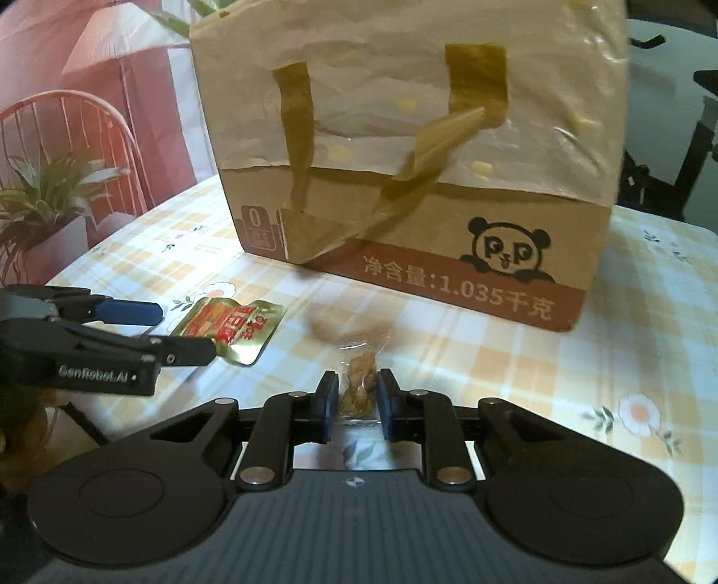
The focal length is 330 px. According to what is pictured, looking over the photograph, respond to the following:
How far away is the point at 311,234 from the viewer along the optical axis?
17.7cm

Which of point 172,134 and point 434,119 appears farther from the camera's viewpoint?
point 172,134

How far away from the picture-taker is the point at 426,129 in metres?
0.14

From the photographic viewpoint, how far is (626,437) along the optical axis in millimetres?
116

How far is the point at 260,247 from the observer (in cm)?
29.1

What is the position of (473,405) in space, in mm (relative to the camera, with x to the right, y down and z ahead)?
(59, 54, 155)

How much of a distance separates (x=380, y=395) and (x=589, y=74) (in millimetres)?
161

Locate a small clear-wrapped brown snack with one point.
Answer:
[358, 380]

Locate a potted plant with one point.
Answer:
(41,202)

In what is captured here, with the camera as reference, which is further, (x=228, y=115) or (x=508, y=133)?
(x=228, y=115)

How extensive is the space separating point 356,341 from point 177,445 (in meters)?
0.15

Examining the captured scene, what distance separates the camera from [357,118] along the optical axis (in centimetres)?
16.8

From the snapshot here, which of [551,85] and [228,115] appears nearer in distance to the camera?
[551,85]

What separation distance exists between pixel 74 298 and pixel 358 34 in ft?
0.80

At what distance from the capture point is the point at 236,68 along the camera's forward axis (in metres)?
0.18

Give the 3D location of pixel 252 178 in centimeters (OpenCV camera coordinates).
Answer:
(-8.2, -9.4, 24.5)

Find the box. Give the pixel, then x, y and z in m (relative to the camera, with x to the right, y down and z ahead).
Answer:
(431,252), at (0.046, -0.027, 0.199)

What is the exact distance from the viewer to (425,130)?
144 mm

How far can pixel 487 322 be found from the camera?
0.20 meters
